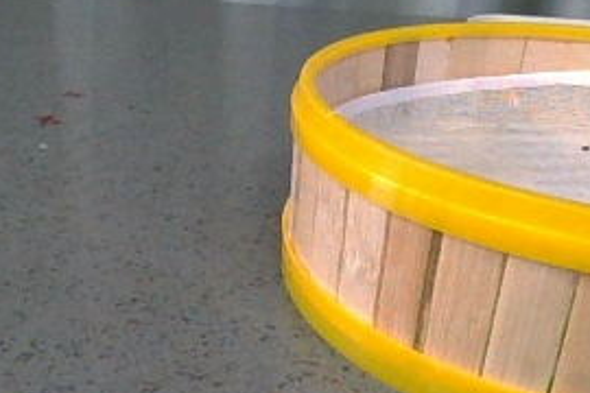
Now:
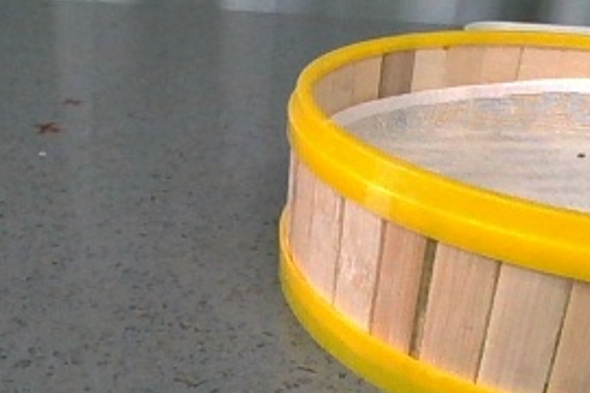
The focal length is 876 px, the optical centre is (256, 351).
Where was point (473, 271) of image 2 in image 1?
[478, 264]
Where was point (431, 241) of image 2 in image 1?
[436, 233]
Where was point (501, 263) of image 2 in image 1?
[507, 255]
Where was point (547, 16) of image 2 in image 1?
[550, 9]
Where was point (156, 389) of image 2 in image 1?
[158, 383]
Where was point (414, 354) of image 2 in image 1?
[418, 348]
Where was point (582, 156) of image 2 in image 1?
[586, 148]
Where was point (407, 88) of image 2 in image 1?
[410, 80]
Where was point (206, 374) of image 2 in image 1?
[209, 367]
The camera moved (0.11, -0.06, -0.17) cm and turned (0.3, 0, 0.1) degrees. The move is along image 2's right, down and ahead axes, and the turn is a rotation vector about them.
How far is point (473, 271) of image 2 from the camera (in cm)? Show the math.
In image 1: (478, 264)
Lens distortion: small
With the camera's turn undone = (478, 264) rotated by (-0.3, 0, -0.1) degrees = (478, 268)
Shift in x = 478 − 473 = 5 px, too small to triangulate
Depth ≈ 21.7 cm
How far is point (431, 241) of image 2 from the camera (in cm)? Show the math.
In image 1: (436, 233)
Lens distortion: small
With the camera's turn undone = (436, 233) rotated by (-0.3, 0, -0.1) degrees = (436, 237)
Shift in x = 436 − 431 = 5 px, too small to triangulate
Depth ≈ 22.1 cm
